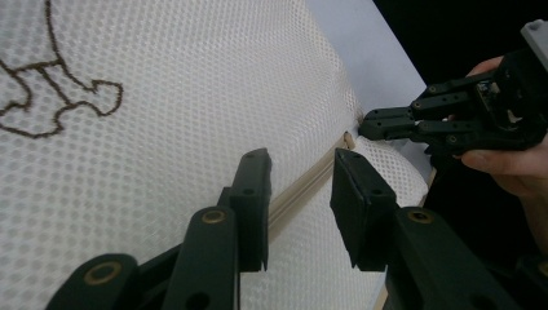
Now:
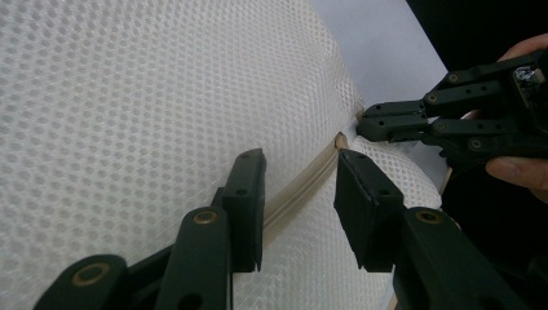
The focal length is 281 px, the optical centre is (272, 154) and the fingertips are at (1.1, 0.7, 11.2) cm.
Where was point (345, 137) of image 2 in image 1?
[351, 136]
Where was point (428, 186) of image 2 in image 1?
[417, 176]
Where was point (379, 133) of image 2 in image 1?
[377, 133]
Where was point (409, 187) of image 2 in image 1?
[402, 177]
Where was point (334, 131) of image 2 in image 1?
[340, 131]
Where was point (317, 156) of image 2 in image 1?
[325, 154]
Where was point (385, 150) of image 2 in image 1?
[382, 147]
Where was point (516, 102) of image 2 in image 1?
[480, 107]
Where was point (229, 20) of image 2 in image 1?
[259, 43]
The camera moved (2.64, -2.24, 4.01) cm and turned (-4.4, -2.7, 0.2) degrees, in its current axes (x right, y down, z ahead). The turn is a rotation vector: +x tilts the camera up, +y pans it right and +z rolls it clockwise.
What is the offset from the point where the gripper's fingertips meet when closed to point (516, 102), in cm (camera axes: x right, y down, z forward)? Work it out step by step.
Same point in image 1: (480, 107)
Lens distortion: small
Corrected for the turn = (480, 107) rotated by (4.4, 2.7, -0.2) degrees = (505, 81)
Disparity in y = 81 - 102 = -21 px
Pixels from centre = 81 - 154 = -73 px
Depth = (focal length · move down - pixels from centre · move ahead) / disparity = (281 · (-2.24) - (-73) · 4.01) / (-21) = (-629.44 - (-292.73)) / (-21) = -336.71 / (-21) = 16.0 cm
Right of the camera = (x - centre x) · depth / focal length = (516 - 272) · 16.0 / 281 = 13.9 cm
Down from the camera = (y - centre y) · depth / focal length = (102 - 154) · 16.0 / 281 = -3.0 cm
Offset = (right, down, depth) - fingertips = (13.9, -3.0, 16.0) - (1.1, 0.7, 11.2) = (12.8, -3.7, 4.8) cm
Between the fingers? no
